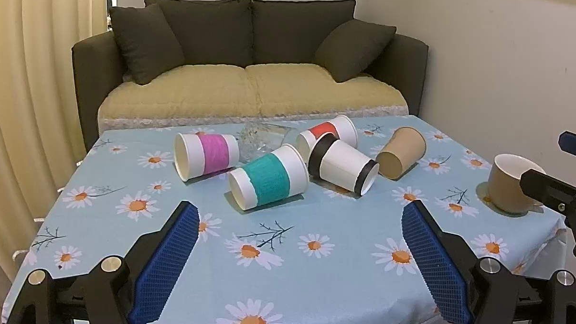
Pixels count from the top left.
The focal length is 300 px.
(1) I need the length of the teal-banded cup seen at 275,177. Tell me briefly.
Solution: Around 10.1 centimetres long.
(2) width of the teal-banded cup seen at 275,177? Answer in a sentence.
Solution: I'd say 6.0 centimetres.
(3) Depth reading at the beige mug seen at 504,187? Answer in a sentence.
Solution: It's about 35.8 centimetres away.
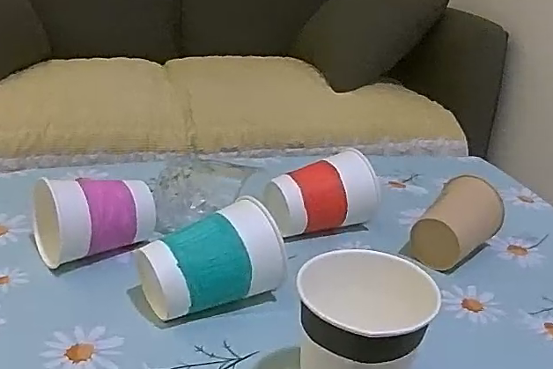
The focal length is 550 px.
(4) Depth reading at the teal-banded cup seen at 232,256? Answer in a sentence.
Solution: It's about 36.4 centimetres away.
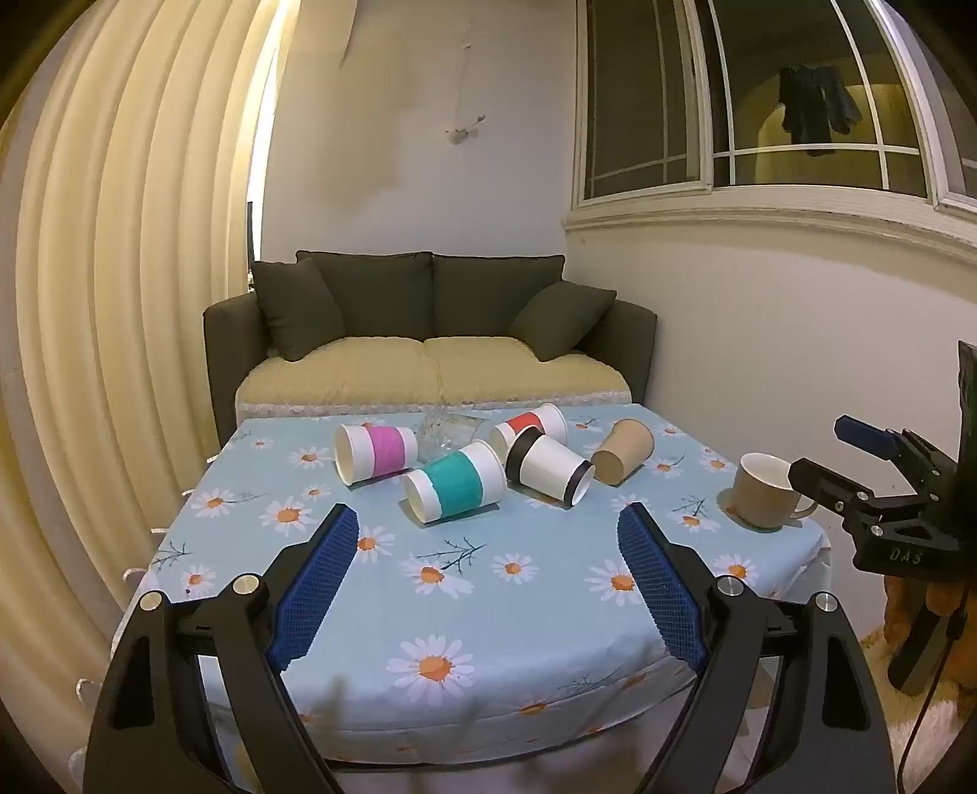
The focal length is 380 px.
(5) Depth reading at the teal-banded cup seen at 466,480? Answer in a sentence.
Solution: It's about 36.8 centimetres away.
